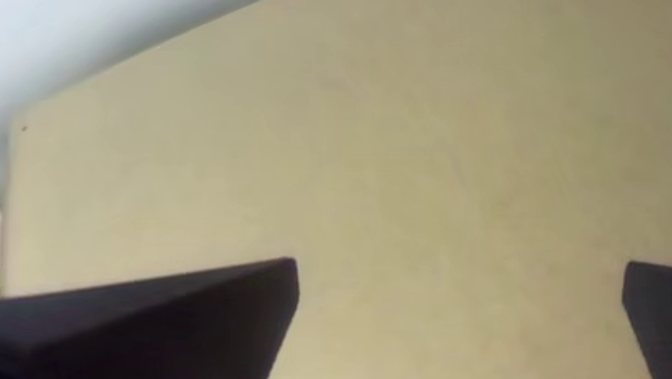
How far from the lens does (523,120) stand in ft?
1.289

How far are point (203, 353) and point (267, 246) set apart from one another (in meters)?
0.318

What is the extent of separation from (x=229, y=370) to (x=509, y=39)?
41.4 cm

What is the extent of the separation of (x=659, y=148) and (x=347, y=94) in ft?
0.811

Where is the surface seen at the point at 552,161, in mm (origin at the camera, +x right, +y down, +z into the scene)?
(151, -19, 370)

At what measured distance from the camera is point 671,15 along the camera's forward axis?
0.408m

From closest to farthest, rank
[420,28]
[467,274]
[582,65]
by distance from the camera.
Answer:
[467,274]
[582,65]
[420,28]

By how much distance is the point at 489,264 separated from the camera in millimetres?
345

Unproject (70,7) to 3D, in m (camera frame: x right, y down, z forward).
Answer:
(-0.378, -0.234, 0.682)

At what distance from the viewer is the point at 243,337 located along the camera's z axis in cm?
9.3

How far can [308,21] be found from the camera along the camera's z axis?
50.8cm

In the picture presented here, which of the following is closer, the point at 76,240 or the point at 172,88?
the point at 76,240

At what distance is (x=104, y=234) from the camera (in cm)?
44.3

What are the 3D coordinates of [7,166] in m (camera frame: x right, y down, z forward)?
(-0.357, -0.015, 0.526)

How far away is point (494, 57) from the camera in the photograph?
0.431 meters

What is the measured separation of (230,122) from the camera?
0.467m

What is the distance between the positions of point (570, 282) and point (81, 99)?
1.615 ft

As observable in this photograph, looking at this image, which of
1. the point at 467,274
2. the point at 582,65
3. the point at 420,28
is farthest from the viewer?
the point at 420,28

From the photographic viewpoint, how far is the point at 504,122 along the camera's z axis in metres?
0.396

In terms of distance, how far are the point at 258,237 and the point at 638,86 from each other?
311 millimetres

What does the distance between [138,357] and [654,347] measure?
0.087 metres

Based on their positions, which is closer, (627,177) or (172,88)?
(627,177)

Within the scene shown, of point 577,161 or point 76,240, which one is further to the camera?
point 76,240
